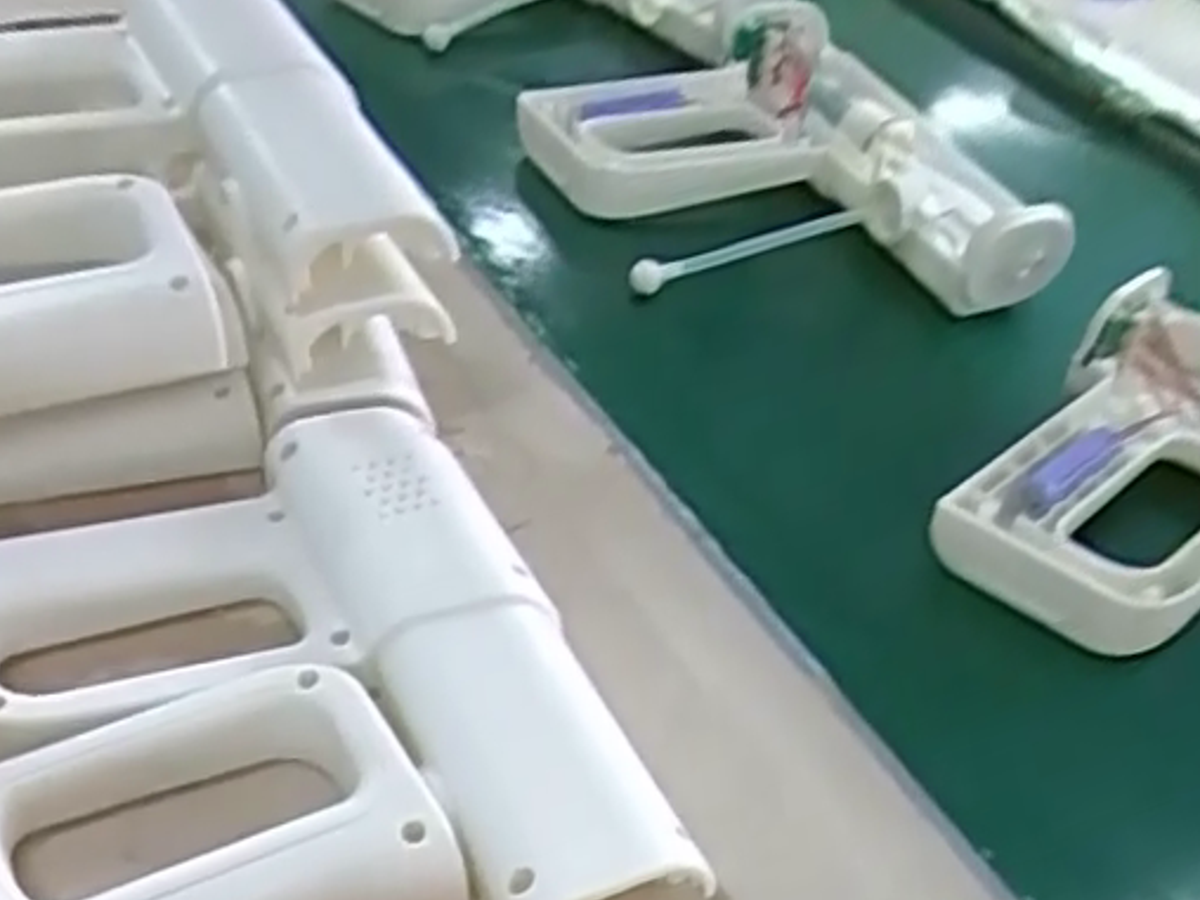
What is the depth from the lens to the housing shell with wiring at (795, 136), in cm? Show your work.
Edges: (518, 95), (1075, 245)
True size across the line of sight ≈ 26.6 cm
Size in pixels = √((1075 - 518)² + (245 - 95)²) = 577 px
Focal length ≈ 1400 px
Depth = focal length × true size / size in pixels = 1400 × 26.6 / 577 = 64.5 cm
